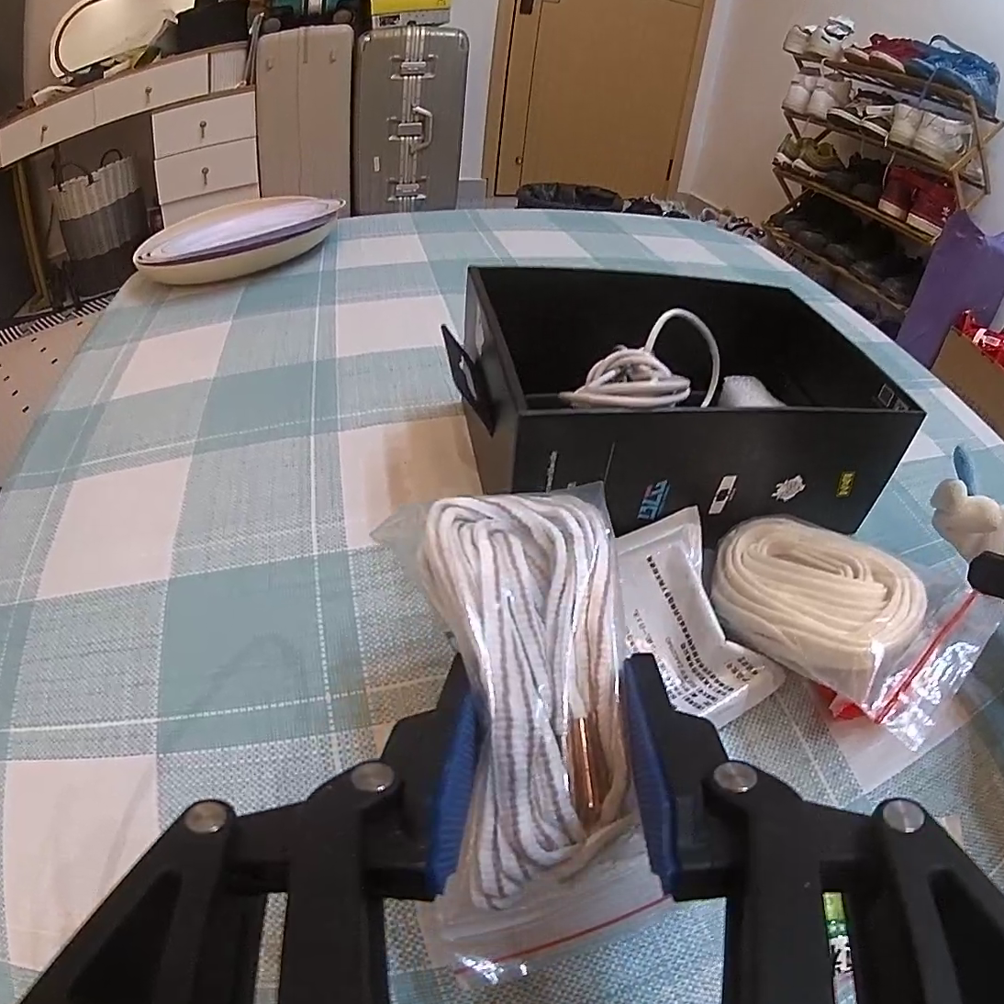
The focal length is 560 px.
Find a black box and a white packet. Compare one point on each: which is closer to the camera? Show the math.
Black box: at (817, 458), depth ≈ 20.1 cm
White packet: at (715, 677), depth ≈ 17.9 cm
Compare the depths: 17.9 < 20.1
Closer: white packet
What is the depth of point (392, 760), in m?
0.084
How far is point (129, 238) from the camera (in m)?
1.284
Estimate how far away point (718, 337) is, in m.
0.285
